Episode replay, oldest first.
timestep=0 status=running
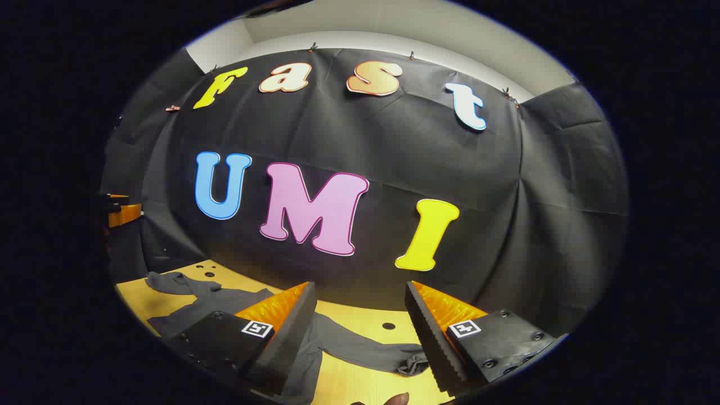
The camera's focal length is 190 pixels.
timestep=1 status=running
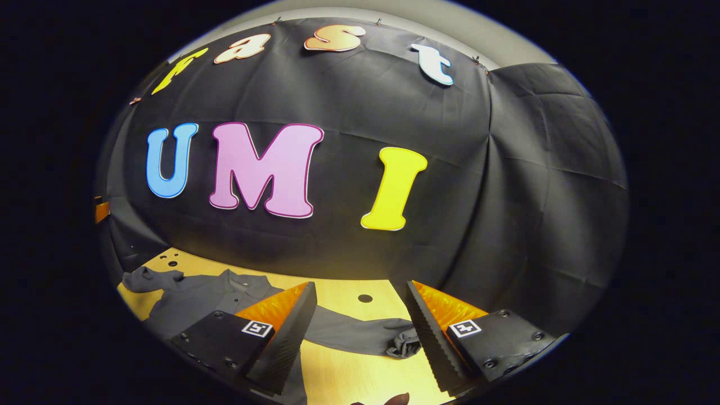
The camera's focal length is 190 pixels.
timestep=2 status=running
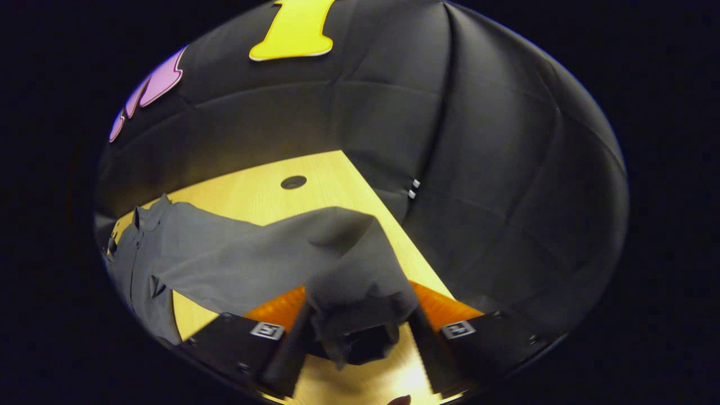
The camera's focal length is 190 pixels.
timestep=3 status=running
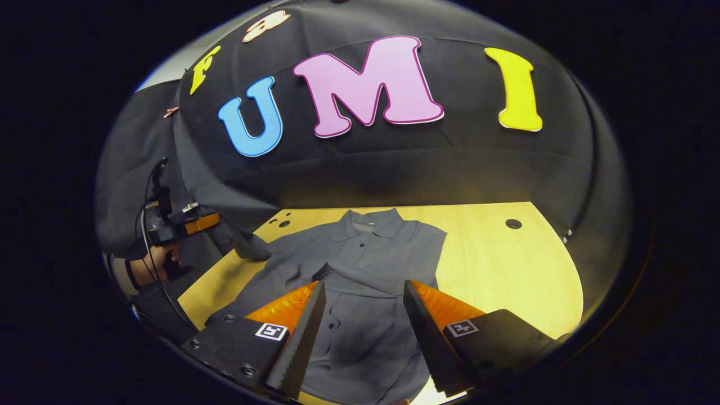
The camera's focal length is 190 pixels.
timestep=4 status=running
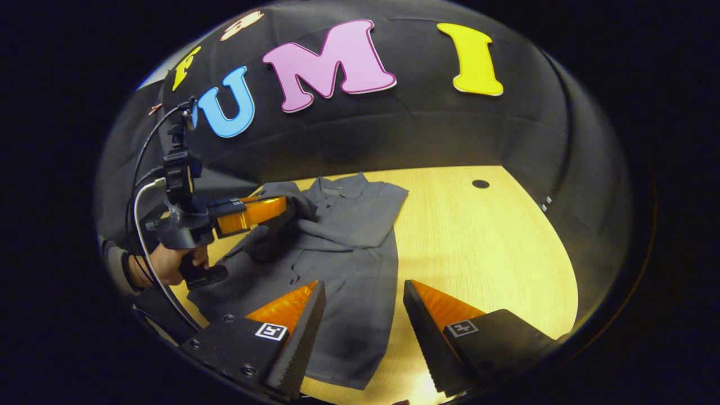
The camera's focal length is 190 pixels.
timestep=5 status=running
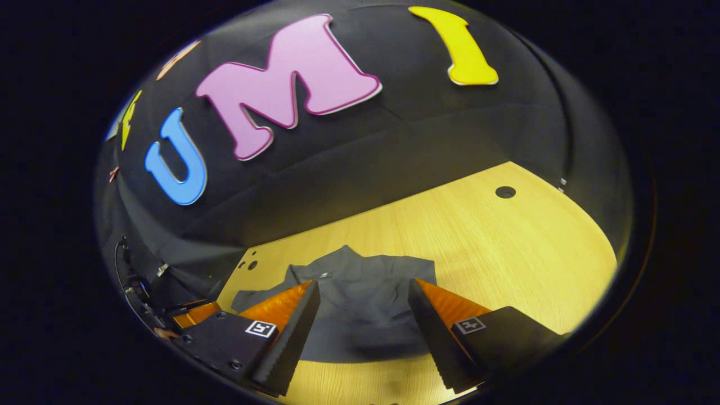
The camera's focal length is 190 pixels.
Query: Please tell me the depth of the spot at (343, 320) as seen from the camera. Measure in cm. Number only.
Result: 24.1
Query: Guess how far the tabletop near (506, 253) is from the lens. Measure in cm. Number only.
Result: 21.4
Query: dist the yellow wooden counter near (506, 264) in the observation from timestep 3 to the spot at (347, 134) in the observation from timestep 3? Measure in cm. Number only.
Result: 53.1
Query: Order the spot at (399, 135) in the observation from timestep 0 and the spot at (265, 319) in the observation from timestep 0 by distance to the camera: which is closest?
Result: spot at (265, 319) in the observation from timestep 0
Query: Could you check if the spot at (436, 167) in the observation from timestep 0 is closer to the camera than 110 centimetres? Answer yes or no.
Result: Yes.
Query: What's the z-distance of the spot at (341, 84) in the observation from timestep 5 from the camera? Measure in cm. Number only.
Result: 25.9
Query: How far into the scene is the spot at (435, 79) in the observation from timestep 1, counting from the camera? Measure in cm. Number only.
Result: 45.6
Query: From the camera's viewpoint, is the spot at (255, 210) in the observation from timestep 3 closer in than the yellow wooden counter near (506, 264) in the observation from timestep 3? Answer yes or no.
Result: No.
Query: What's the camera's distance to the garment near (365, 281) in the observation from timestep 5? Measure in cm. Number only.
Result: 30.1
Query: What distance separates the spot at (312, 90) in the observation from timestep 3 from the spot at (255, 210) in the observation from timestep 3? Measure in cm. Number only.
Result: 70.6
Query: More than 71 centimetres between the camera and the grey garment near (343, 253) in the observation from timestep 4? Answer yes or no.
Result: No.
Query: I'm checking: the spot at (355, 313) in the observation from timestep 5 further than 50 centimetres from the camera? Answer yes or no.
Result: No.
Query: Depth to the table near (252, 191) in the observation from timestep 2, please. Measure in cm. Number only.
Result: 31.8
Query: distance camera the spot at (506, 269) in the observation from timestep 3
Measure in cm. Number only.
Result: 25.5
